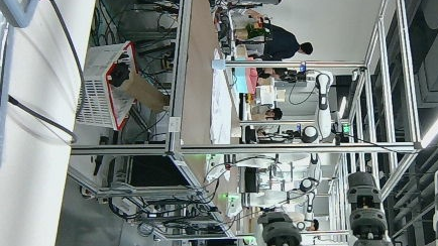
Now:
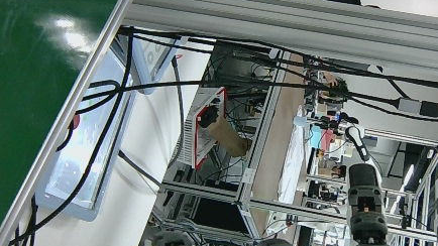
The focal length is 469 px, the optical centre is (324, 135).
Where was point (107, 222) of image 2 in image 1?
[18, 175]
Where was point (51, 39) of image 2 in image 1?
out of view
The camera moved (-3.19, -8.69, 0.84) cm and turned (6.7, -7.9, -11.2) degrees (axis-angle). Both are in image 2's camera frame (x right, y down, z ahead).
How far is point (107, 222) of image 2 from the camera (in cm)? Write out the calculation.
Same point in image 1: (18, 175)
Lens distortion: small
With the camera's turn undone = (18, 175) rotated by (-6.7, 7.9, 11.2) degrees = (94, 175)
Parallax in y = 175 − 222 = -47 px
Pixels from centre = 175 − 135 = 40 px
Depth = (focal length × move down − pixels from centre × move ahead) ÷ parallax = (469 × (-8.69) − 40 × 0.84) ÷ (-47) = (-4075.61 − 33.6) ÷ (-47) = -4109.21 ÷ (-47) = 87.4 cm
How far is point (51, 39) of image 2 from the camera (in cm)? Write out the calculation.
Same point in image 1: out of view, so can't triangulate
Estimated depth ≈ 27.2 cm
